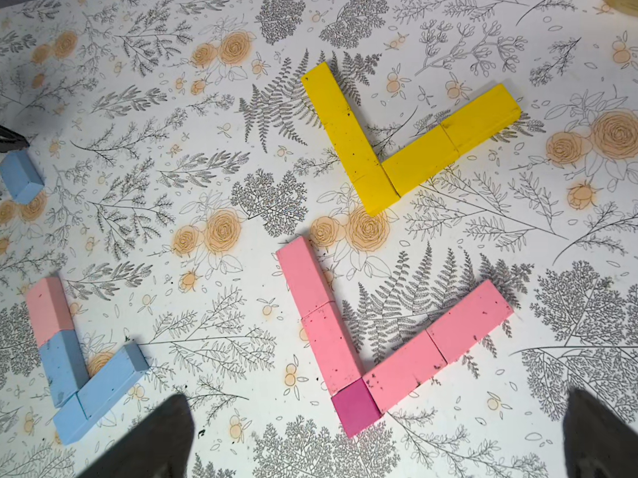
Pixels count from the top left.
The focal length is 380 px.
The light blue brick @ (61,353) is approximately 3.7 centimeters in width.
The overall length of the light blue brick @ (61,353) works out to 6.0 centimeters.
In this photo, of the light blue brick @ (61,353) and the light pink brick @ (330,339), the one closer to the camera is the light pink brick.
distance from the light pink brick @ (330,339) to the light blue brick @ (61,353) is roughly 27.7 centimeters
